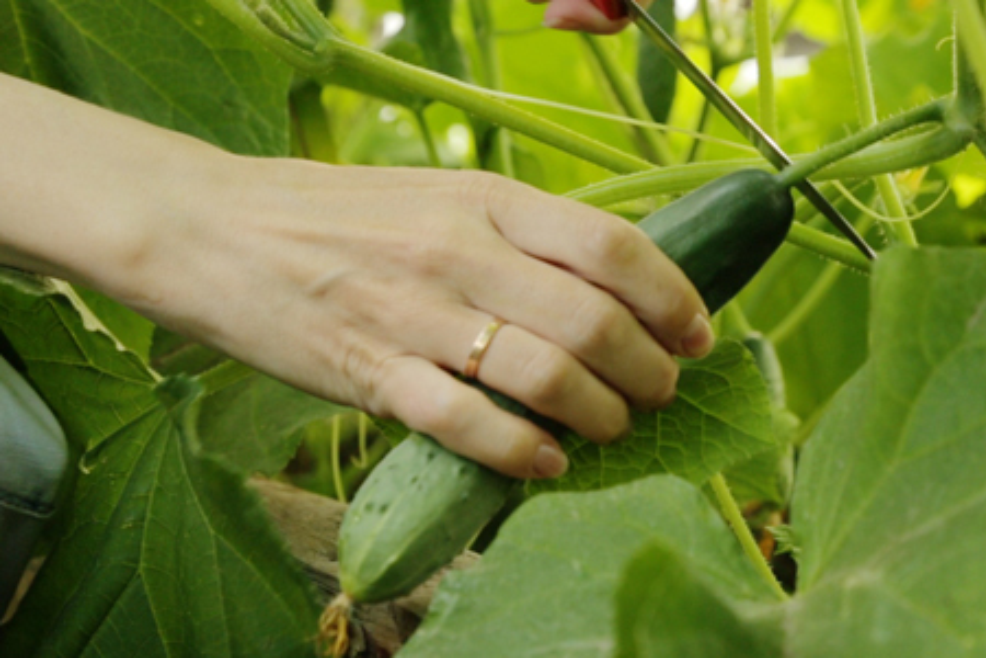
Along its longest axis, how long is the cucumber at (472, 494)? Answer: about 17.5 cm
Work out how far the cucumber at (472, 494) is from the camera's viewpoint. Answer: about 47.7 cm
